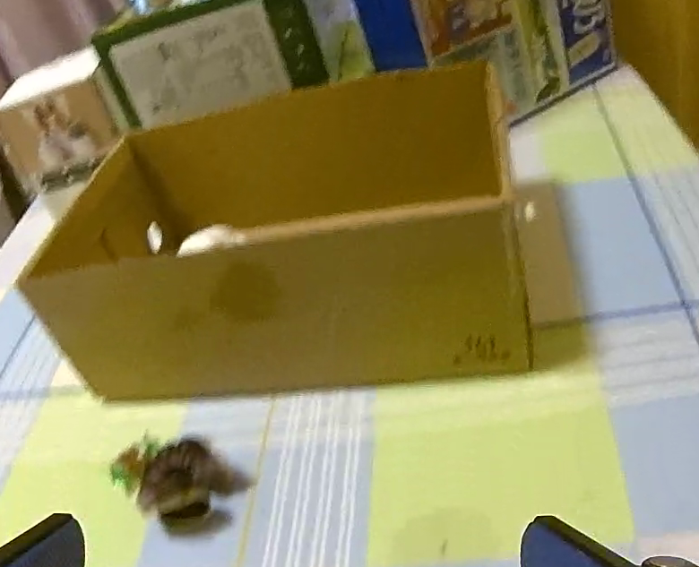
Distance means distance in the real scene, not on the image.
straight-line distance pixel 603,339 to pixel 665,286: 7.3 centimetres
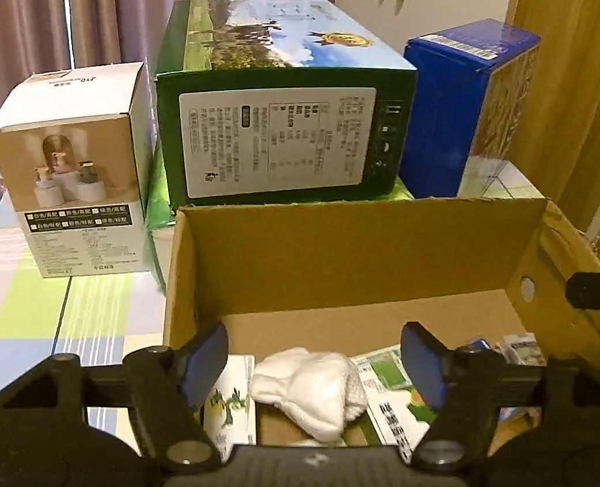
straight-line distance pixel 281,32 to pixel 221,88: 11.1 centimetres
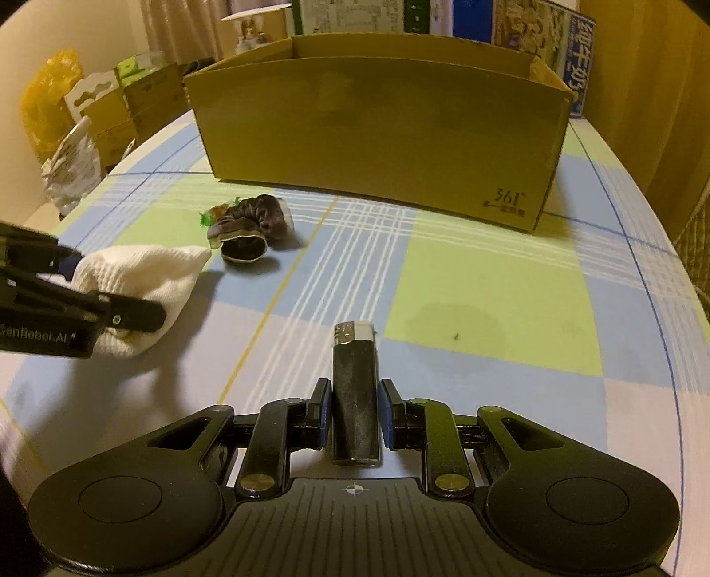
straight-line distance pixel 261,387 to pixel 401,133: 20.5 centimetres
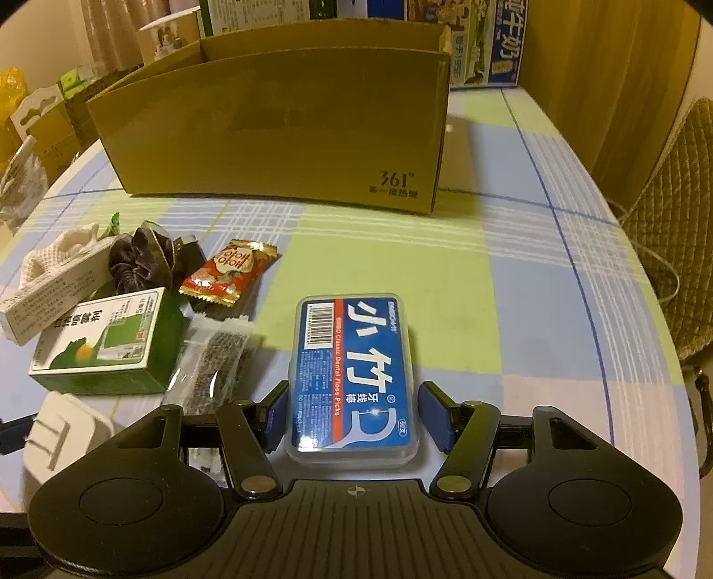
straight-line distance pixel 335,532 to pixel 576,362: 19.2 centimetres
